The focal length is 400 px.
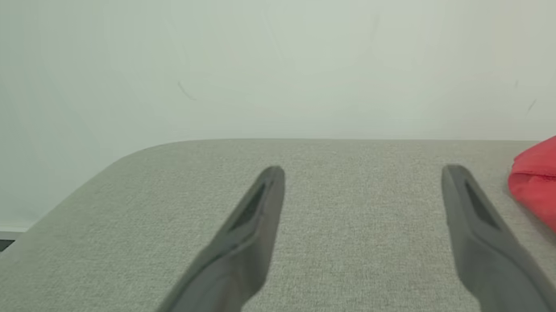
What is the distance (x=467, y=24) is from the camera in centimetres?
56.9

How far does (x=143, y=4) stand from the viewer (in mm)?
672

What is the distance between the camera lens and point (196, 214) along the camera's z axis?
37.3cm

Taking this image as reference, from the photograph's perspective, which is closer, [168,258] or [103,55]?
[168,258]

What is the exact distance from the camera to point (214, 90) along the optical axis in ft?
2.302

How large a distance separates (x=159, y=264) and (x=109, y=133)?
20.41 inches

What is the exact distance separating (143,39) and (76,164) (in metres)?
0.288

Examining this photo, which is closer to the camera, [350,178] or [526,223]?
[526,223]

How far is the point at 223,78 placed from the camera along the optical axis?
690mm

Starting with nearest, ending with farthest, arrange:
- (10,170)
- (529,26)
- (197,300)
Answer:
(197,300) → (529,26) → (10,170)

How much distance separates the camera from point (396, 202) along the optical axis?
342 millimetres

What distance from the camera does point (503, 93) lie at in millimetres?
596

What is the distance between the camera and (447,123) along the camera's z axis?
2.089 ft

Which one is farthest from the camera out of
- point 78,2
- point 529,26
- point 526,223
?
point 78,2

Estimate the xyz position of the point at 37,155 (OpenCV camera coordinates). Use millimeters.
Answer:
(-447, 0, 824)

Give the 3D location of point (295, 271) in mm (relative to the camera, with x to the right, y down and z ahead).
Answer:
(13, 84, 285)

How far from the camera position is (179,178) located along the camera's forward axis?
1.482ft

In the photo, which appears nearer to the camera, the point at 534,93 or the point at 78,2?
the point at 534,93

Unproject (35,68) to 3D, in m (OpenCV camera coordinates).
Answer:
(-0.410, -0.150, 0.754)

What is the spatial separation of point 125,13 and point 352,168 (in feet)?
1.585

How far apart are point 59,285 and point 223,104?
17.22 inches

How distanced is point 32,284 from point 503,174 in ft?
1.400

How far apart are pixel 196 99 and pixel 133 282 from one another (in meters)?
0.454
